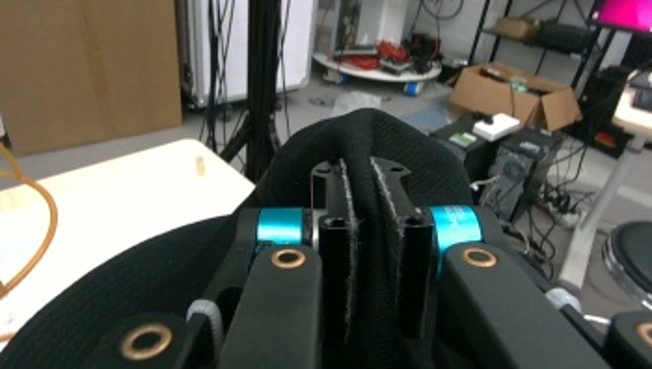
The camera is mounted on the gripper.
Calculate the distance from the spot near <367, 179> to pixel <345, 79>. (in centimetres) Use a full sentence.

The spot near <367, 179> and pixel <345, 79> are 295 cm apart.

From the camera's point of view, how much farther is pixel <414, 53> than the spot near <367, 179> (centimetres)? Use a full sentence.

Subtracting the depth of the spot near <367, 179> from that of pixel <414, 53> gives 295 cm.

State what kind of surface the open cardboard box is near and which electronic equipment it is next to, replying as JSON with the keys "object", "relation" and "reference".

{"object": "open cardboard box", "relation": "next to", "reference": "black computer equipment on the floor"}

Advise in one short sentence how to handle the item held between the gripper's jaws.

Keep a firm pinch on the soft fabric and move it slowly so it doesn't slip or snag.

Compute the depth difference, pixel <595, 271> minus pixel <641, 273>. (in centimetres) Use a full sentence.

In this image, pixel <595, 271> is behind pixel <641, 273> by roughly 70 cm.

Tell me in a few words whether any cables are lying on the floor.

Yes, on the right side.

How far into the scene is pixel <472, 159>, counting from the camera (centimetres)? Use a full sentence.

The scene depth at pixel <472, 159> is 147 cm.

